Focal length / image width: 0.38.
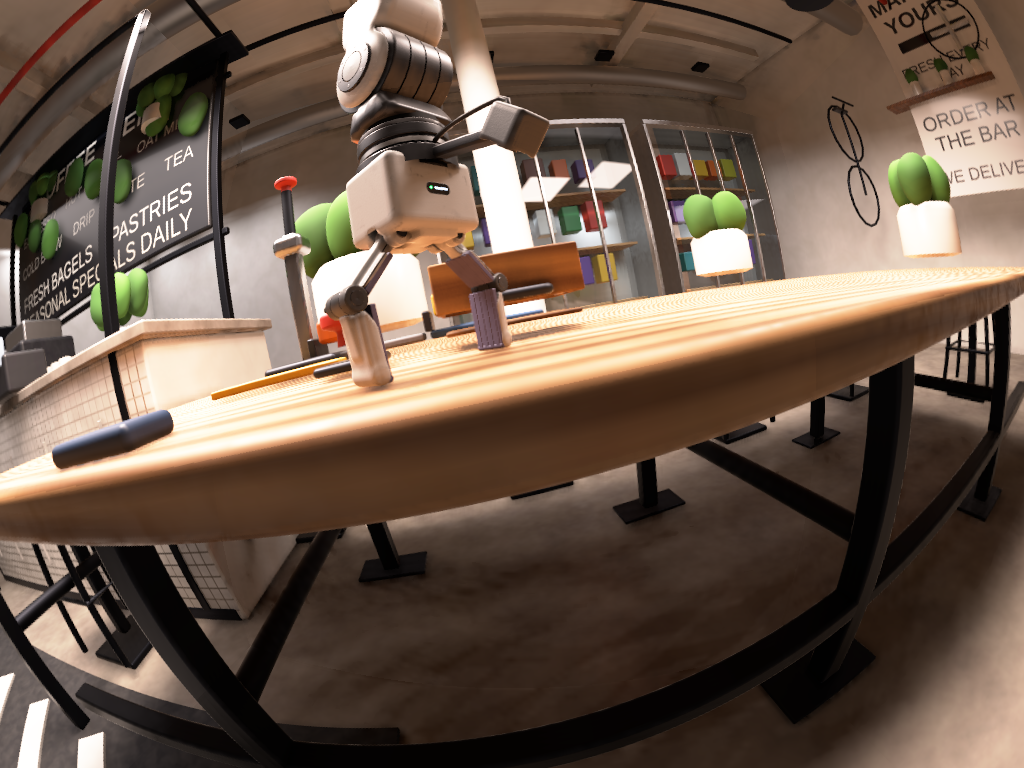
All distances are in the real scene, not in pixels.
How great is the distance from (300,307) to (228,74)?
2.285 metres

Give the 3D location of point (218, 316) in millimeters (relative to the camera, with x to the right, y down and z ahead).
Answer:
(-3912, -900, 4081)

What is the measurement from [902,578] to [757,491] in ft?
2.340

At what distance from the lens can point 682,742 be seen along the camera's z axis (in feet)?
1.513

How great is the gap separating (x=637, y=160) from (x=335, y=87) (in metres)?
3.351

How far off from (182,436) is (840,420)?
2.434 metres

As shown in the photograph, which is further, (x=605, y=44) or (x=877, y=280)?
(x=605, y=44)

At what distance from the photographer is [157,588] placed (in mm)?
264

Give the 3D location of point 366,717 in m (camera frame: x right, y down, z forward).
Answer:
(-0.344, 0.788, 0.629)

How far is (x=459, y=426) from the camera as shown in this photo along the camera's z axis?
0.469ft

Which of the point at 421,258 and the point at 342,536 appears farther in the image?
the point at 421,258

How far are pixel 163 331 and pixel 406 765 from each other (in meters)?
1.303

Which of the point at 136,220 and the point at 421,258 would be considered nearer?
the point at 136,220

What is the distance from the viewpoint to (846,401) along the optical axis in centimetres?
176.4

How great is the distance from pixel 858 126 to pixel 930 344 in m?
4.903

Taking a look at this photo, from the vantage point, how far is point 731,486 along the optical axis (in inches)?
53.39

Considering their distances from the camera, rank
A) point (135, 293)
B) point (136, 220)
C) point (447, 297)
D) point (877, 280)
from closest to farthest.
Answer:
point (447, 297) → point (877, 280) → point (135, 293) → point (136, 220)

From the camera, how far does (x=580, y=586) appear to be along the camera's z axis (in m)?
1.039

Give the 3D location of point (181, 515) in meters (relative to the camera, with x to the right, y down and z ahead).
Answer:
(-0.159, 0.063, 0.131)

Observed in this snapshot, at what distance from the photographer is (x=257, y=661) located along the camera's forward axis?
0.394 meters

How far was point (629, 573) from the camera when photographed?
3.422ft

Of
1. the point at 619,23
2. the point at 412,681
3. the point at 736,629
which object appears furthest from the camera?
the point at 619,23

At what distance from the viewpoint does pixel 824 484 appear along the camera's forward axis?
1.126 m
